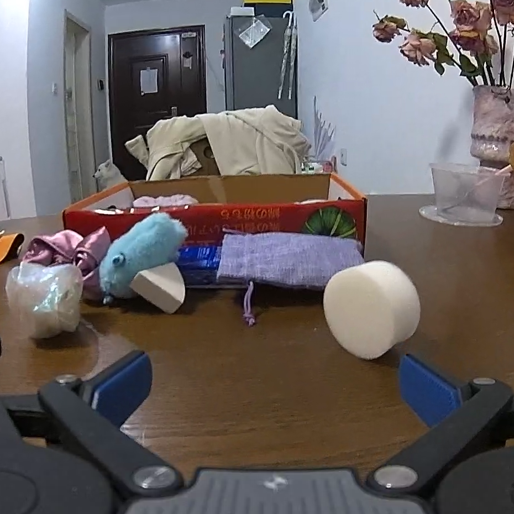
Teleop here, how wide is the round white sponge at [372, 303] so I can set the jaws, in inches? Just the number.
2.5
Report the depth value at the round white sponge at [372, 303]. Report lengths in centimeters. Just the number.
24.2
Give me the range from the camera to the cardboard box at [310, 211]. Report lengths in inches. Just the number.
15.9
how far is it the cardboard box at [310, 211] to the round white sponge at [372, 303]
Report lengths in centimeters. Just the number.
17.9
